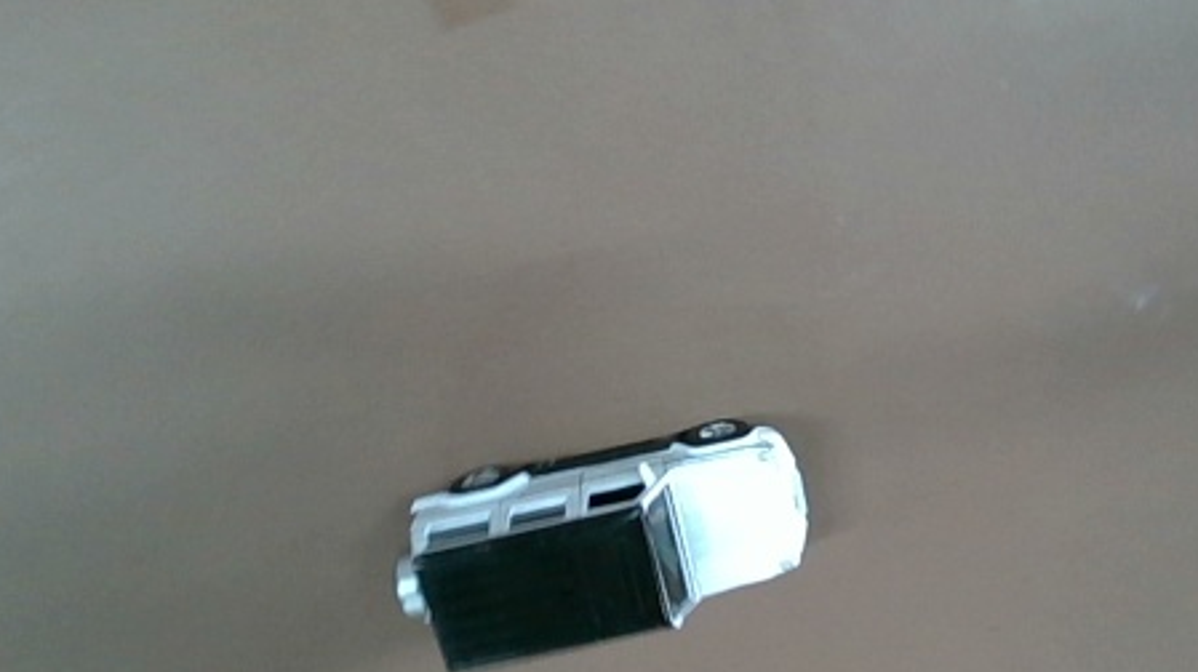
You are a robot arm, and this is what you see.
The width of the jeep is six centimetres.
The z-distance from the camera to the jeep is thirty-one centimetres.
